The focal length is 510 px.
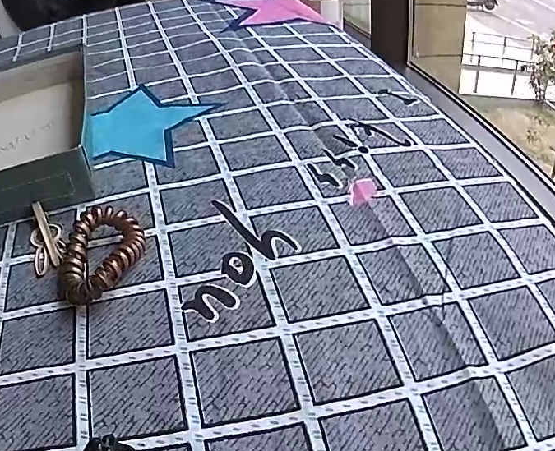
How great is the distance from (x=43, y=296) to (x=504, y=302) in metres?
0.221

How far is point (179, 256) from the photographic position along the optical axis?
24.4 cm

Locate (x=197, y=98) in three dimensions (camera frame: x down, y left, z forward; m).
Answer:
(-0.099, 0.057, 0.380)

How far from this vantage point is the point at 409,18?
1.287 meters

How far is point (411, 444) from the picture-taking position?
0.561 feet

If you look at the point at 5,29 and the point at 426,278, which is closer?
the point at 426,278

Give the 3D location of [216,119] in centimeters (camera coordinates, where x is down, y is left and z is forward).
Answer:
(-7.5, 4.0, 35.1)

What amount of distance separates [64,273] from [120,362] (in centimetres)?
5.8

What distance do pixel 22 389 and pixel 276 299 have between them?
117mm

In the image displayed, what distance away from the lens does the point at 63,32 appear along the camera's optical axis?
1.862 feet

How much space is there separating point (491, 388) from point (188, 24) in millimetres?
491

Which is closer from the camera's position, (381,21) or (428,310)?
(428,310)

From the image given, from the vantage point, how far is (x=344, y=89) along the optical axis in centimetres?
38.6

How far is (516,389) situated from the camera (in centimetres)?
18.9

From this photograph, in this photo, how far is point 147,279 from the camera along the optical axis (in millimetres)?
231

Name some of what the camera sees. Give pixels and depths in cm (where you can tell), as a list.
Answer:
- brown coiled hair tie (101, 255)
- thin gold hairpin (43, 240): 25.1 cm

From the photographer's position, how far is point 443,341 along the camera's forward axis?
8.07 inches
